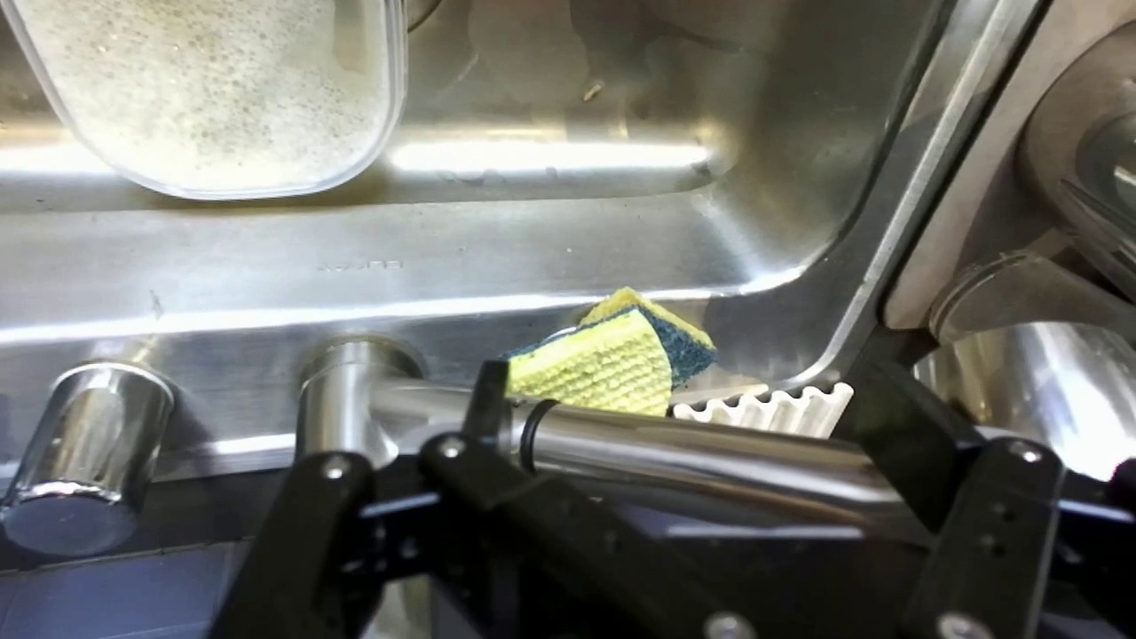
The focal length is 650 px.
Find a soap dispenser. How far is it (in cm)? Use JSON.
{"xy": [93, 453], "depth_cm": 24.5}
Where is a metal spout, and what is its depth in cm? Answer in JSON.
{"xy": [709, 449], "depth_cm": 16.8}
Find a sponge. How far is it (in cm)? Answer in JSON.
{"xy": [595, 365], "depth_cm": 28.0}
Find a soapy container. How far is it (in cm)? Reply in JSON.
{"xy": [223, 90], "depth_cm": 29.6}
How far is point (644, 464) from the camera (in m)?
0.170
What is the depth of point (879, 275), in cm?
34.0
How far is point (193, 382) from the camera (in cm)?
29.2
